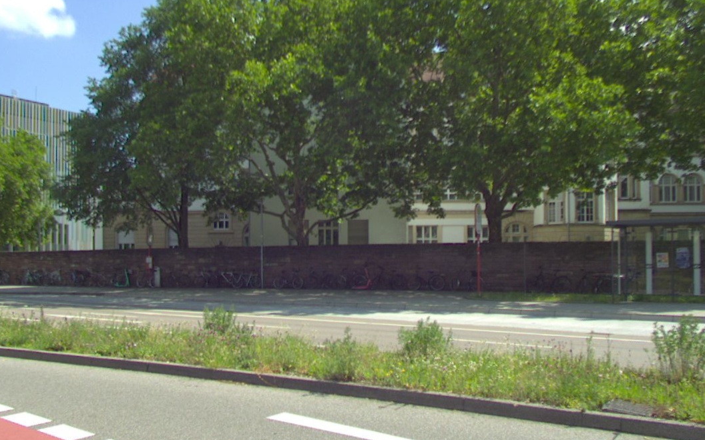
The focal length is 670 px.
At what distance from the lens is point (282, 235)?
146 ft

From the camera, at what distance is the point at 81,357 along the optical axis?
8458mm

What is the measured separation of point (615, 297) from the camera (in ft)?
78.8

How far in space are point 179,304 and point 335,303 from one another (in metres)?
7.45

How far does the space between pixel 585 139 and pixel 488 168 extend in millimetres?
3692

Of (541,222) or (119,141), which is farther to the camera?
(541,222)

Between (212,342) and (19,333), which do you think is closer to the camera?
(212,342)

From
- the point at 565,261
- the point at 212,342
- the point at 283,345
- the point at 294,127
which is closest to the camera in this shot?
the point at 212,342

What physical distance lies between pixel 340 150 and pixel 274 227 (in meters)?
18.7

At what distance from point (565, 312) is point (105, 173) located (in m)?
23.8

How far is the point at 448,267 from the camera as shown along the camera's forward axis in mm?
31641

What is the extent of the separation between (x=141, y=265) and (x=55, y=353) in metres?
30.8

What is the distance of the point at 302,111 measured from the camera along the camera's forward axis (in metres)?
26.8

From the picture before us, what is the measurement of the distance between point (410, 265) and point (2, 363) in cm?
2469

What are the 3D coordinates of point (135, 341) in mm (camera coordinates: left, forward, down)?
(3207, 9532, 1753)

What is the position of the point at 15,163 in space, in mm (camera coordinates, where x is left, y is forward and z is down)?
(26302, 49814, -4359)

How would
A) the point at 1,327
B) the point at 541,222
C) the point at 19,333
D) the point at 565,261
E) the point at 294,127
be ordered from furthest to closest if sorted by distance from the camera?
the point at 541,222 → the point at 565,261 → the point at 294,127 → the point at 1,327 → the point at 19,333

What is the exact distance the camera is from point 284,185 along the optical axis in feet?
121

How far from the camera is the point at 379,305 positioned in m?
23.7

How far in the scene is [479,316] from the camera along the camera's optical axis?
808 inches

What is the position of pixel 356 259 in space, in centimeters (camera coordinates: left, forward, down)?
(-15, 3321, 191)

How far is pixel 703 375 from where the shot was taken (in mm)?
6756

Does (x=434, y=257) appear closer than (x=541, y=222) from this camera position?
Yes
